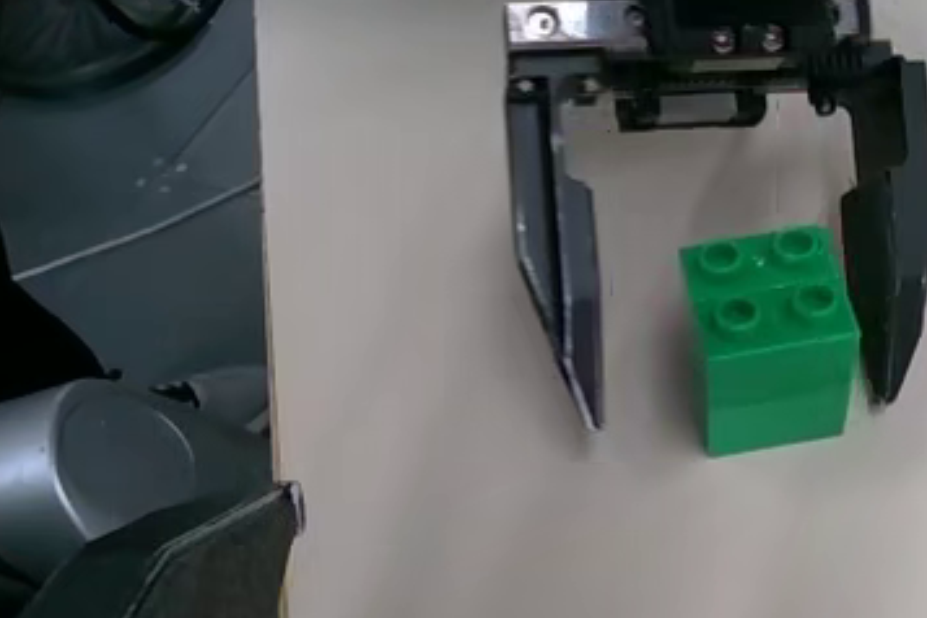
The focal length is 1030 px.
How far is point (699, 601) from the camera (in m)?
0.207
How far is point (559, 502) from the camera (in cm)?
22.4
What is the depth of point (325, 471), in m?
0.237
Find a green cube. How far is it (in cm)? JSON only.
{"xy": [775, 323], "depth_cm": 19.9}
